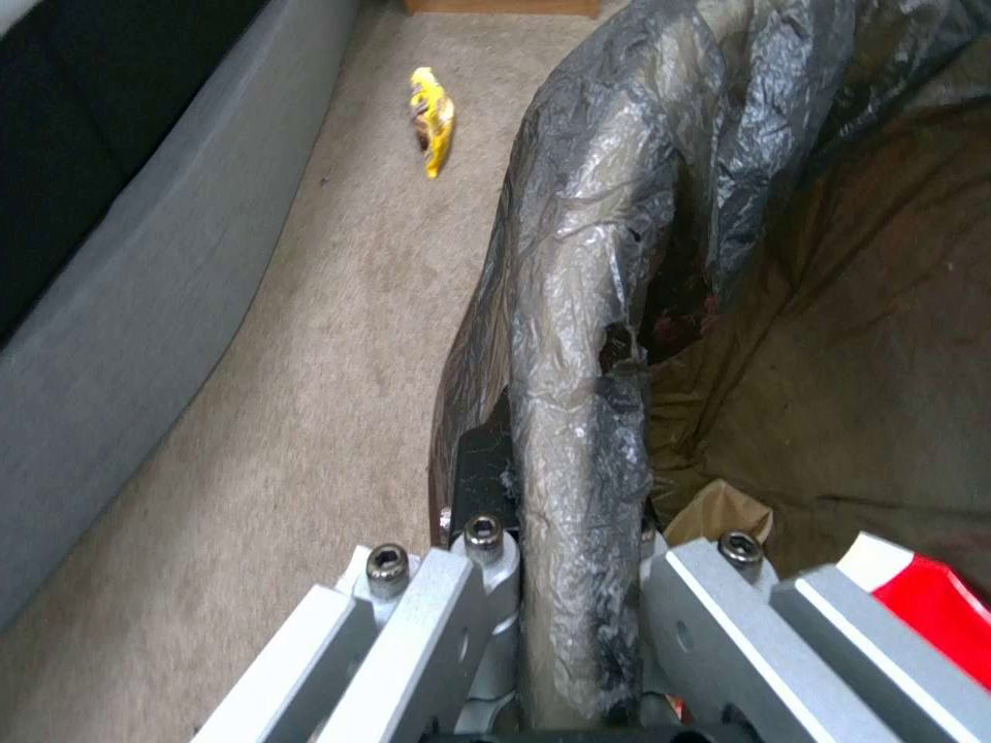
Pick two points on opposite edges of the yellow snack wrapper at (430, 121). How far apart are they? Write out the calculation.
True size ≈ 6.4 cm
Edges: (415, 125), (453, 116)
Size in pixels = sqrt((453 - 415)^2 + (125 - 116)^2) = 39 px
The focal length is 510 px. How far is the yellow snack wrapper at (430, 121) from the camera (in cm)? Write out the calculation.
Depth = focal length * true size / size in pixels = 510 * 6.4 / 39 = 83.7 cm
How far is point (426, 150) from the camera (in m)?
0.83
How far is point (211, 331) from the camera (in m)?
0.62
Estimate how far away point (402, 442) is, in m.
0.58
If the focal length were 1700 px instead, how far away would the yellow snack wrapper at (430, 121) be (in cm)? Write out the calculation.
Depth = focal length * true size / size in pixels = 1700 * 6.4 / 39 = 279.0 cm
